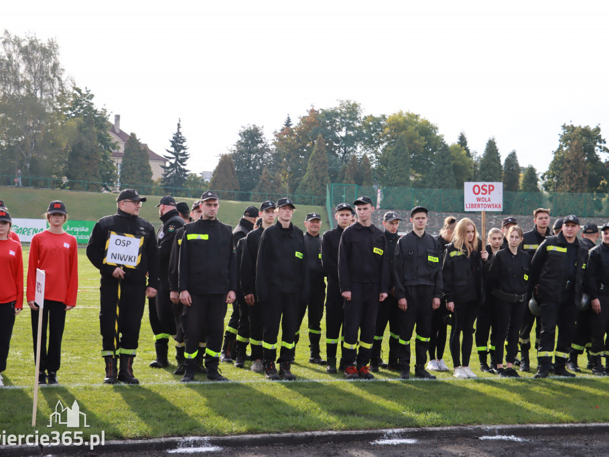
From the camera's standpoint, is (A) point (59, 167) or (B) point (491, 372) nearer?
(B) point (491, 372)

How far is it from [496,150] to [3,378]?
70846mm

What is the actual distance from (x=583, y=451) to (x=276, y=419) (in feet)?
9.02

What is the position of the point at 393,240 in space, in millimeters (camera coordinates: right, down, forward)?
(1275, 168, 8639)

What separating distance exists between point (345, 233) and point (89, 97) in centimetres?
7318

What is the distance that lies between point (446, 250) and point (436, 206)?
37.6 meters

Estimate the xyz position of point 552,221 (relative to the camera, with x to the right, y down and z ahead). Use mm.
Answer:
(17042, -482, 41554)

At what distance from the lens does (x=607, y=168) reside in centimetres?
6654

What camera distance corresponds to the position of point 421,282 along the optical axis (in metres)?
7.80

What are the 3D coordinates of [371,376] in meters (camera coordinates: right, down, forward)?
(0.85, 1.88, 7.68)

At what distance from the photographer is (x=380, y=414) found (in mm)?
5933

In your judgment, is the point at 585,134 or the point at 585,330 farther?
the point at 585,134

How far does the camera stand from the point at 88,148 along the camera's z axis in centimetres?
6280

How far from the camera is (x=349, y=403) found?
627 cm

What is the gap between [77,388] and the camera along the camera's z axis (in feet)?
21.4

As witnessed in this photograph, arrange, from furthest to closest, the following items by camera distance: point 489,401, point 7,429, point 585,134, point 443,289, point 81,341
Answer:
1. point 585,134
2. point 81,341
3. point 443,289
4. point 489,401
5. point 7,429

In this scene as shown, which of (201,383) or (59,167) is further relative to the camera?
(59,167)

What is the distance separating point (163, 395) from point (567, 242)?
18.7 feet

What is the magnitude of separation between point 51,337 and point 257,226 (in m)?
3.41

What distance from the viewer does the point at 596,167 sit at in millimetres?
67789

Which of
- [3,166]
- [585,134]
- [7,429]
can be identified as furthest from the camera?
[585,134]

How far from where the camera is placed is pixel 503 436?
566 centimetres

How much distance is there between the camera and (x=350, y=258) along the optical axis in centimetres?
778
